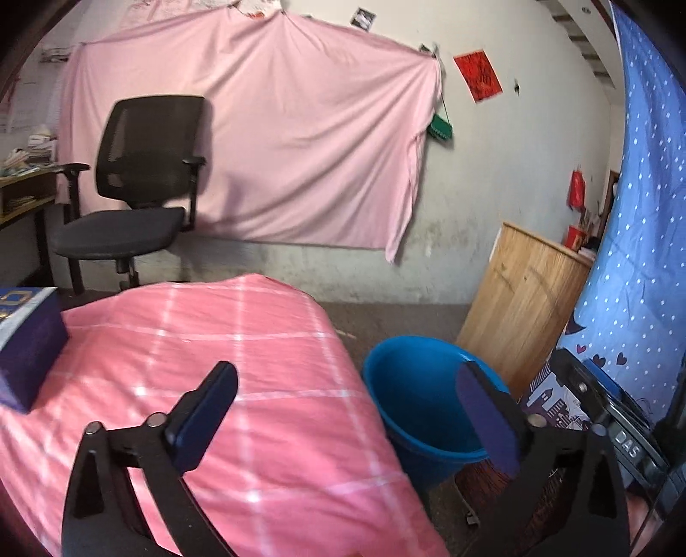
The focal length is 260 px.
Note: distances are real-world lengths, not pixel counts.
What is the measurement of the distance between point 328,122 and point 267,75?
367mm

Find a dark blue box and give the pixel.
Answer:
[25,342]

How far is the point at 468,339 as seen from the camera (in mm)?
821

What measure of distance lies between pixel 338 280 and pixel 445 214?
74.2 centimetres

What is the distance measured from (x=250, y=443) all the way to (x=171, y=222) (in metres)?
0.76

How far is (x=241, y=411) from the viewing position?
206 millimetres

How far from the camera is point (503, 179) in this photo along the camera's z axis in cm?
144.0

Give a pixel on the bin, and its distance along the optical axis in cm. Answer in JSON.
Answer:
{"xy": [411, 385], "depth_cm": 49.6}

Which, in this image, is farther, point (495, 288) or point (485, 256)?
point (485, 256)

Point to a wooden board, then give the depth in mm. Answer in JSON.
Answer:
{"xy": [522, 300], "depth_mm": 625}

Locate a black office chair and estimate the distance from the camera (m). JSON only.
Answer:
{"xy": [142, 180], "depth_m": 0.766}

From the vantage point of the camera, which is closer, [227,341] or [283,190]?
[227,341]

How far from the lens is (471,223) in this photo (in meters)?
1.53

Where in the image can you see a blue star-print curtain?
(643, 214)

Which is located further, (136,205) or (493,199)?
(493,199)

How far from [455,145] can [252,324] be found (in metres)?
1.47

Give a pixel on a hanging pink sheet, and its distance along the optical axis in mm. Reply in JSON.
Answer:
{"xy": [279, 128], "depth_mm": 954}

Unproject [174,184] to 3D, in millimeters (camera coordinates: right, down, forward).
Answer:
(-686, -425, 840)

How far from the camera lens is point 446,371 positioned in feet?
1.56

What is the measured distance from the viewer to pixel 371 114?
3.347 feet

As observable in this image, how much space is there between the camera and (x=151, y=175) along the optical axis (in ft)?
2.54

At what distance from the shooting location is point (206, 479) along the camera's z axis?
0.14 metres

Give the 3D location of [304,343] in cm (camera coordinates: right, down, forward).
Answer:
(-4.9, 6.7, 31.9)
